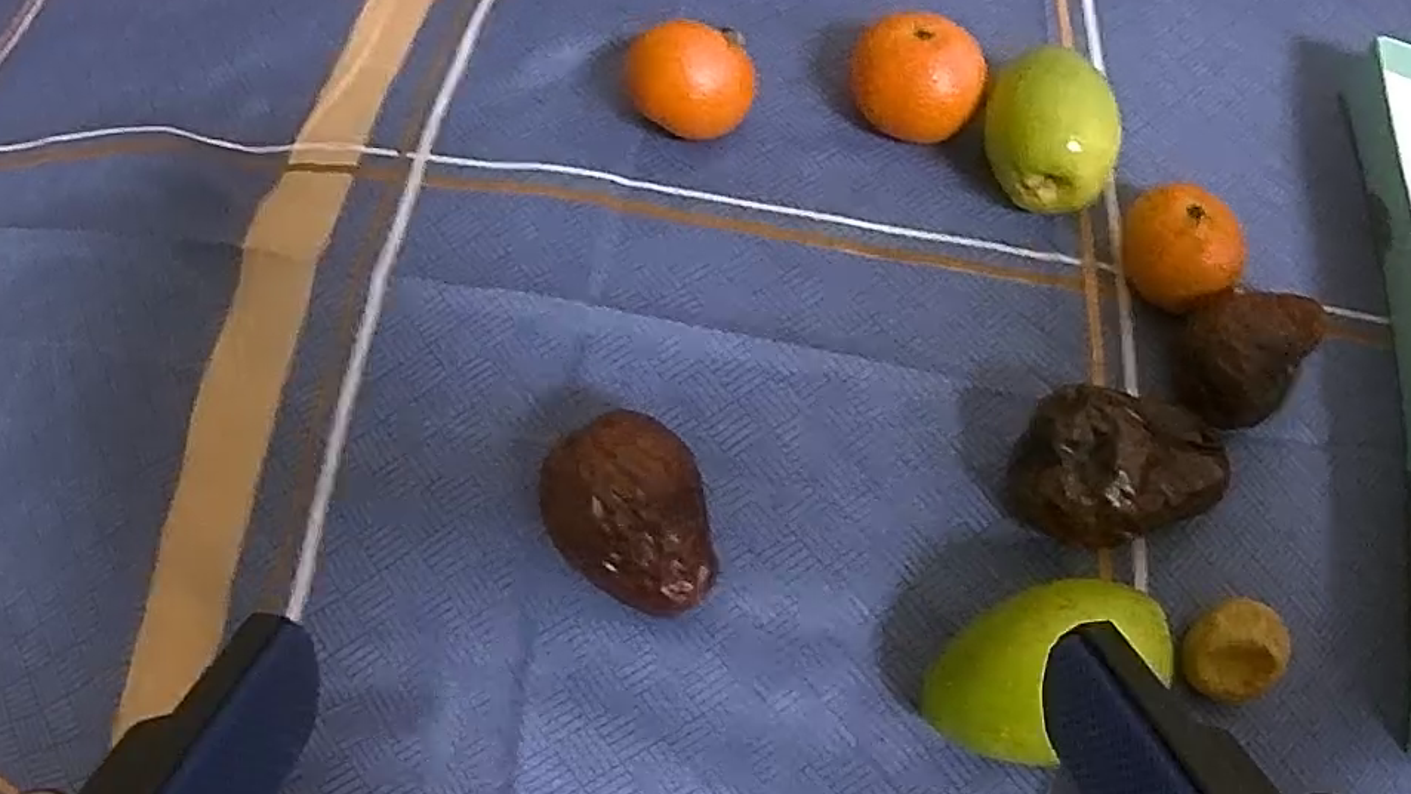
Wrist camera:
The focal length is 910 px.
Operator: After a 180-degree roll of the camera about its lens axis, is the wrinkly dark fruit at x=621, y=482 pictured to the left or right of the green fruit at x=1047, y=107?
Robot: right
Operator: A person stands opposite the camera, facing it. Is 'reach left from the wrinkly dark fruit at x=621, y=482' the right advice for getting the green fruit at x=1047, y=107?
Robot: yes
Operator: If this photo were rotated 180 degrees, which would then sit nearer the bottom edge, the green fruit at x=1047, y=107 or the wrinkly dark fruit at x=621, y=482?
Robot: the green fruit
